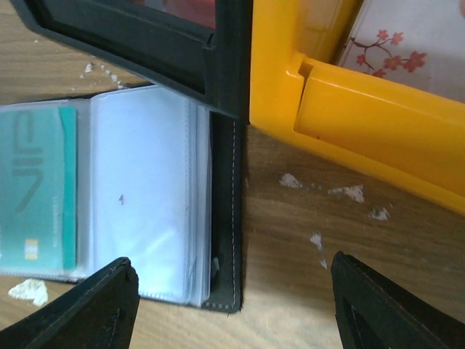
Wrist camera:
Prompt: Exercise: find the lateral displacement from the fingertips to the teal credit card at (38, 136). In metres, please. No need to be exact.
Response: 0.11 metres to the left

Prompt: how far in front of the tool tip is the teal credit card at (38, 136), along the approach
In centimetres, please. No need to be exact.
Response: Roughly 7 centimetres

